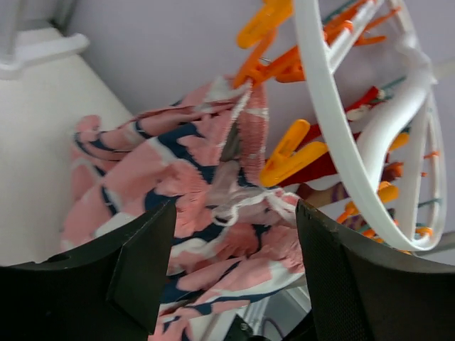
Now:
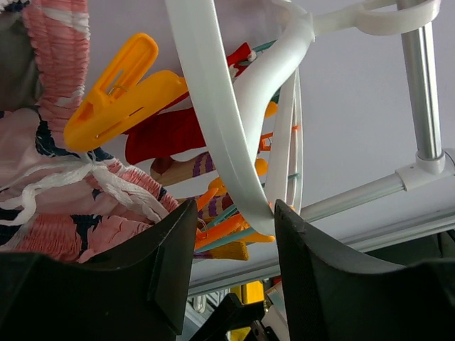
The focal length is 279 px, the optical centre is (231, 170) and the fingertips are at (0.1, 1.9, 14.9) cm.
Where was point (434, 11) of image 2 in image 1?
out of view
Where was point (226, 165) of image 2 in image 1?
[355, 192]
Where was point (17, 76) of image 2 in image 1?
[229, 143]
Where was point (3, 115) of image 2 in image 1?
[221, 164]
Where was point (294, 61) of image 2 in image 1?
[413, 108]
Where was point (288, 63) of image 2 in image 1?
[407, 110]
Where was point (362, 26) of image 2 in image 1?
out of view
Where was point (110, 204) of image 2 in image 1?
[276, 218]
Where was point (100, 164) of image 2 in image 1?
[270, 191]
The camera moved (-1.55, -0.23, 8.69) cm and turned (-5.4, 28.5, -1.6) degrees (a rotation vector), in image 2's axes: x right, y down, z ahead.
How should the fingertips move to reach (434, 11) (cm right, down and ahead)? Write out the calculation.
Same point in image 1: out of view, so can't triangulate
Depth ≈ 18.5 cm
Right of the camera ≈ 13.6 cm
Down from the camera ≈ -10.7 cm
From the fingertips = (right, down, depth) - fingertips = (13.6, -10.7, 18.5) - (0.1, 1.9, 14.9) = (13.5, -12.6, 3.6) cm
Between the fingers? no
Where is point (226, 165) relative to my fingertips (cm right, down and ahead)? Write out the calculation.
Same point in image 1: (355, 192)
Lens distortion: small, but the point shifts too little to triangulate reliably
Depth ≈ 12.0 cm
Right of the camera = (x - centre x) × depth / focal length = (226 - 231) × 12.0 / 279 = -0.2 cm
Down from the camera = (y - centre y) × depth / focal length = (165 - 170) × 12.0 / 279 = -0.2 cm
From the fingertips = (right, down, depth) - fingertips = (-0.2, -0.2, 12.0) - (0.1, 1.9, 14.9) = (-0.3, -2.1, -2.9) cm
Between the fingers? no
